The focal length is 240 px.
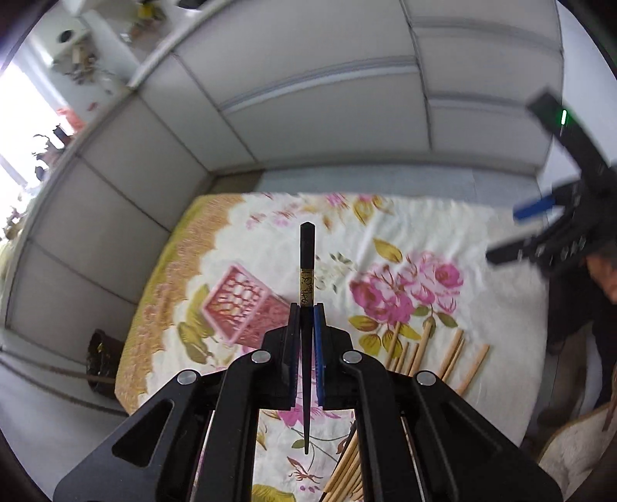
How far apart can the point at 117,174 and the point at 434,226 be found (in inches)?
44.83

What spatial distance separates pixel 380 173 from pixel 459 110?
0.383m

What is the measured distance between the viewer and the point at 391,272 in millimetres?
299

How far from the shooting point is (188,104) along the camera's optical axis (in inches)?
29.52

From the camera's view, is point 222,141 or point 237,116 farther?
point 222,141

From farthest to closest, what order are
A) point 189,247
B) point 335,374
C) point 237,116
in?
point 237,116 > point 189,247 > point 335,374

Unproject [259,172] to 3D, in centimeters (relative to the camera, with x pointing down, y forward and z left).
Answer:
(-39.5, 111.9, 24.2)

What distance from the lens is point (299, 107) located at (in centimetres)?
68.1

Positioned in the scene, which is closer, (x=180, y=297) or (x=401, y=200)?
(x=401, y=200)

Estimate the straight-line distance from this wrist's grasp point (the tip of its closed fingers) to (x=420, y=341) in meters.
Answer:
0.185

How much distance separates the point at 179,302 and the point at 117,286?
69.5cm

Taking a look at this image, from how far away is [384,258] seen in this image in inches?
12.33

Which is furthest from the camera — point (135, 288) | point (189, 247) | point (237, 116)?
point (135, 288)

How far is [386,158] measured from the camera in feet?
2.537

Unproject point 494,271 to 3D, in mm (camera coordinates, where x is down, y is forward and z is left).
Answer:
(24, 234, -236)

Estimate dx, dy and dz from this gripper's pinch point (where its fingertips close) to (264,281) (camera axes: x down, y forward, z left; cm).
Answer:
(1.1, 24.8, 7.0)

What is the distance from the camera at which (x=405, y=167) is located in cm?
78.0

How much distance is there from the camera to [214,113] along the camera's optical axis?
78.7cm

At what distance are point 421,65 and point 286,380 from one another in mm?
689

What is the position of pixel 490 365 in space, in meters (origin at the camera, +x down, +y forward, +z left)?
(0.128, 0.188, -0.207)

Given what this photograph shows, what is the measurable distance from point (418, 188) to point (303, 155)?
460 mm

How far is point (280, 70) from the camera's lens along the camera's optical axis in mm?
559

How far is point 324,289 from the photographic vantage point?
33.0 centimetres

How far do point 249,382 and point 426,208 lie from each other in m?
0.336

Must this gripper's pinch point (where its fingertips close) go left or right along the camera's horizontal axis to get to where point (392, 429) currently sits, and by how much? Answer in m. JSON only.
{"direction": "right", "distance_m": 0.022}

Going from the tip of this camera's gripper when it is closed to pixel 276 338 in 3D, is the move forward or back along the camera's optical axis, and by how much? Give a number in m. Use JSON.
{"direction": "back", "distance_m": 0.034}

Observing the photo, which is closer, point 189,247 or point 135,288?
point 189,247
